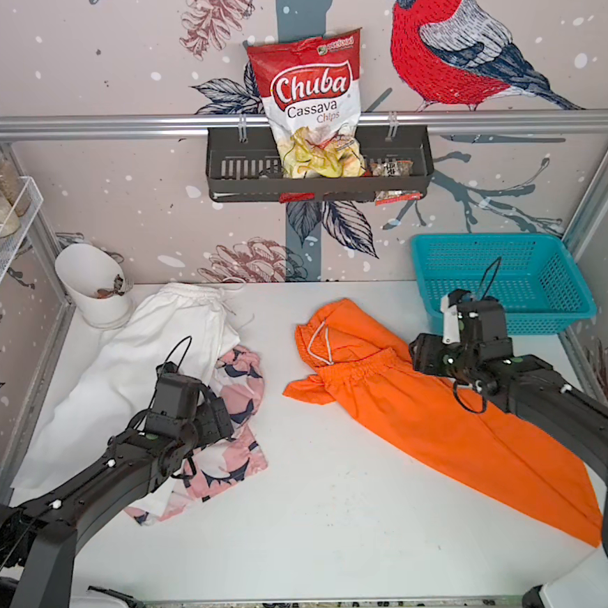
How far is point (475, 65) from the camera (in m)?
0.91
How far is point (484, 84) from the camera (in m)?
0.93
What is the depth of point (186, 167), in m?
1.03
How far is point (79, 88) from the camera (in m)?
0.91
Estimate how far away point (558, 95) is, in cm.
94.8
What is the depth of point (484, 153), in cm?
104.2
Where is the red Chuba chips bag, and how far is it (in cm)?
(309, 88), 81.0 cm
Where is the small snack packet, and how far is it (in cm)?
(381, 167), 92.4 cm
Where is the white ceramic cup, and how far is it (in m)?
(90, 275), 1.116 m
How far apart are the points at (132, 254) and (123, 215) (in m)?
0.12
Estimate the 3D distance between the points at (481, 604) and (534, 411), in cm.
39.4
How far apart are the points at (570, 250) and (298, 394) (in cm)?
70.7
